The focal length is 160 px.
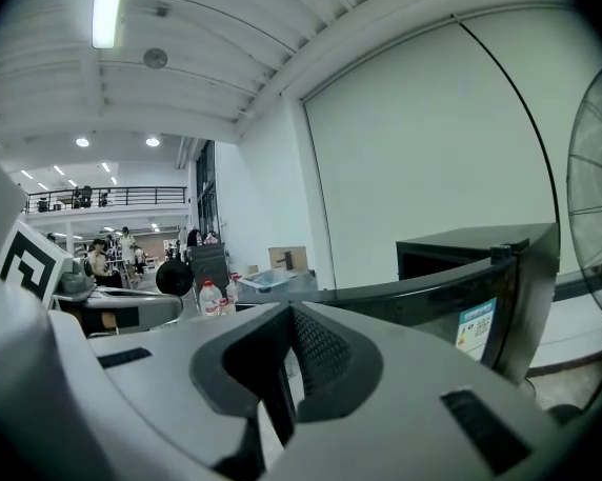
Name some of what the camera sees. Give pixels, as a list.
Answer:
- white-and-blue sticker [476, 329]

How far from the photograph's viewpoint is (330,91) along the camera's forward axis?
3.834 feet

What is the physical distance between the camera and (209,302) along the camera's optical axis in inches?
59.68

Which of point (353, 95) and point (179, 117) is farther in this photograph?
point (179, 117)

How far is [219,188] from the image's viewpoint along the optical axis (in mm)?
2889

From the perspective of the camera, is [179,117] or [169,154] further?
[169,154]

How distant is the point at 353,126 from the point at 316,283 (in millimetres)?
1388

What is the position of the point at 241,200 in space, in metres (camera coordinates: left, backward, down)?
(0.888, -2.229, -0.592)

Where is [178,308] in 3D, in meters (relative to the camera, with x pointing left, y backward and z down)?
(0.129, -0.139, 0.076)

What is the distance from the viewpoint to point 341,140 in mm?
1234

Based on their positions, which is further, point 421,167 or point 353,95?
point 353,95

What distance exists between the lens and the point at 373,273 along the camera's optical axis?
1.245 meters

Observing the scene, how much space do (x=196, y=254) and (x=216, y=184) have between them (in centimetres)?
179.9

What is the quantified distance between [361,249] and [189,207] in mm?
6520

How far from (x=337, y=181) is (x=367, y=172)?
291 mm

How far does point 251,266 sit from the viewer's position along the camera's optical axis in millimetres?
2232

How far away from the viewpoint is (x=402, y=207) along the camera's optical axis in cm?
101.5

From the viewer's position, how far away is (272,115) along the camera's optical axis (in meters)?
1.518
